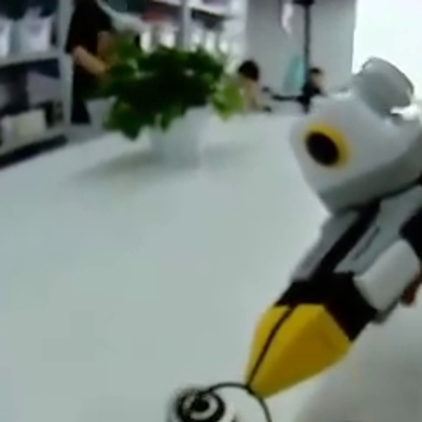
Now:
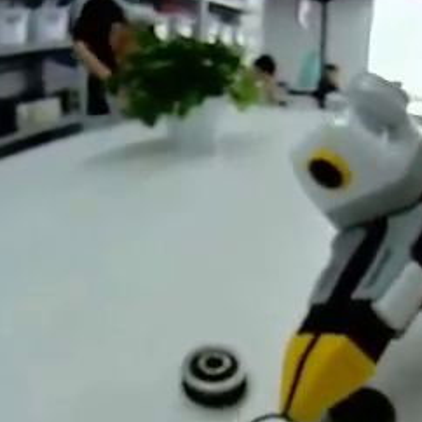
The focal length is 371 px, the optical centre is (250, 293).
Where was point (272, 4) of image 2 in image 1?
[255, 8]
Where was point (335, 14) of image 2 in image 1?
[318, 18]
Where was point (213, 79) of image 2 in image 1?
[196, 89]
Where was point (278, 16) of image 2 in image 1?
[261, 21]
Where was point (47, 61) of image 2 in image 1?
[31, 73]
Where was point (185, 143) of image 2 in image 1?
[169, 156]
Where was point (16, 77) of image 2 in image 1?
[0, 90]
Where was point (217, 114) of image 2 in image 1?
[200, 125]
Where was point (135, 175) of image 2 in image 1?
[118, 191]
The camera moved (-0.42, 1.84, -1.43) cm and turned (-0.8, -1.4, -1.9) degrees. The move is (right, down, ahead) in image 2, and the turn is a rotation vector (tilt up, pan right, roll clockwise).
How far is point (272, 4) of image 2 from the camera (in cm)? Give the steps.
Same point in image 1: (255, 8)
Lens distortion: too large to triangulate
Estimated depth ≈ 386.0 cm
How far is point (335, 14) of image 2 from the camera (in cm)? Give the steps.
Same point in image 1: (318, 18)
Lens distortion: too large to triangulate
Estimated depth ≈ 394.3 cm
